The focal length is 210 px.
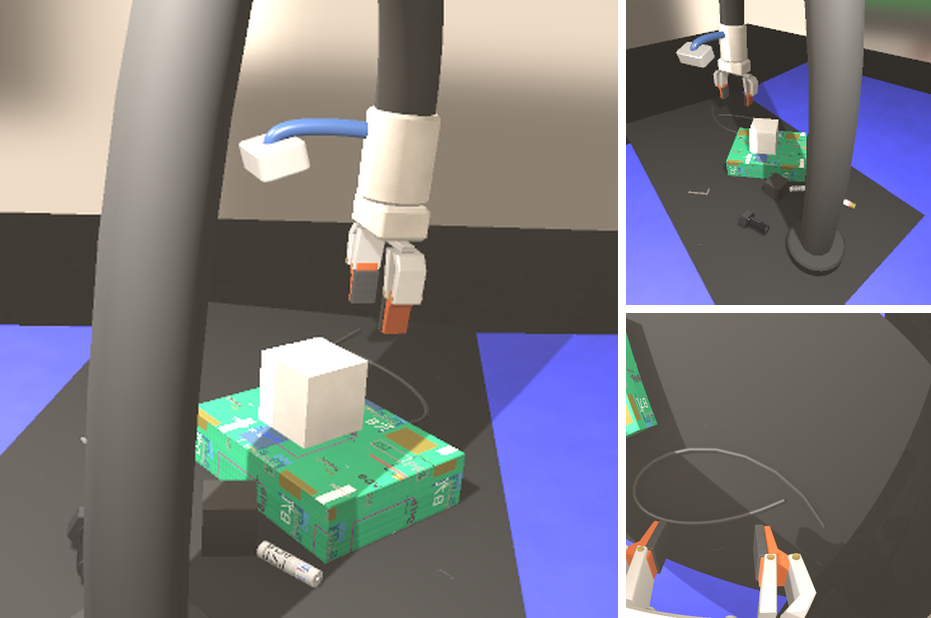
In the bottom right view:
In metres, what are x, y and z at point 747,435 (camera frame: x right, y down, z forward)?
(-0.028, -0.027, 0.190)

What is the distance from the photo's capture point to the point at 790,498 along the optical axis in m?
0.22

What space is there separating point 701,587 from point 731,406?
0.753ft

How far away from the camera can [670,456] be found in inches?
7.10

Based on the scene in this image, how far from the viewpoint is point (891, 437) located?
0.725 feet

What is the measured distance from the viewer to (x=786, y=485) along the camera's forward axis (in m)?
0.21

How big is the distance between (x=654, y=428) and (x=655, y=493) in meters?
0.07

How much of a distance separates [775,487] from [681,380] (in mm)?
136

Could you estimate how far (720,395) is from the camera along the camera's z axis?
174mm

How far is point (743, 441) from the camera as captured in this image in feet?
0.62

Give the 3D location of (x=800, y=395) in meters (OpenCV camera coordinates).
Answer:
(0.022, -0.064, 0.189)

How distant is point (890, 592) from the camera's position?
1.93m

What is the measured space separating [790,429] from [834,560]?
1.61 m

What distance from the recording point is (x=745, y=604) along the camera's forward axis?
0.26 m

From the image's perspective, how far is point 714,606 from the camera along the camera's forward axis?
0.25 meters

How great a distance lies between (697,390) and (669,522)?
0.14 meters

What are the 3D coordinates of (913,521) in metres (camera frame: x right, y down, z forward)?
(1.234, 0.487, 1.612)
